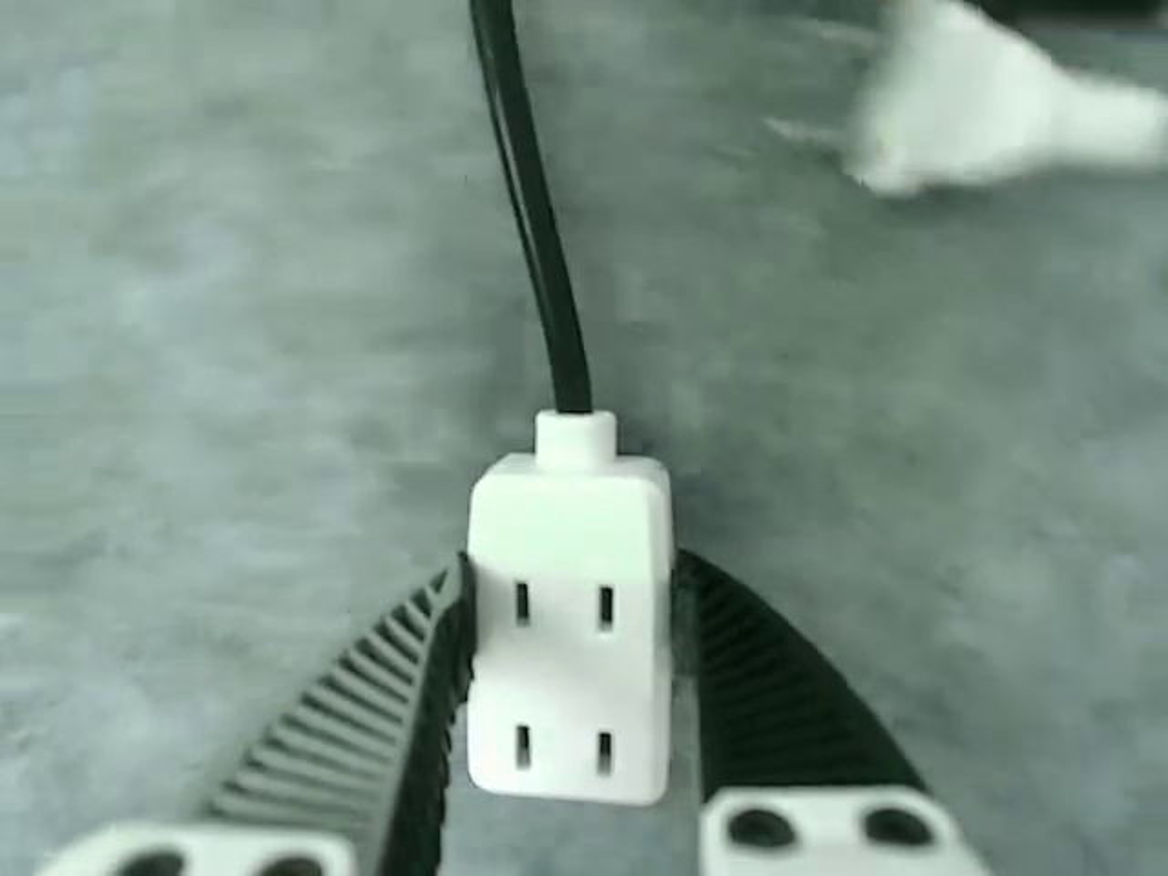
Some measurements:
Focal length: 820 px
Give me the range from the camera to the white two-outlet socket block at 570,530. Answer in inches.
I'd estimate 4.5 in.
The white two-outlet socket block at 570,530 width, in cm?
I'd put it at 2.7 cm.
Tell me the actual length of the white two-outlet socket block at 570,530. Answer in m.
Approximately 0.055 m.
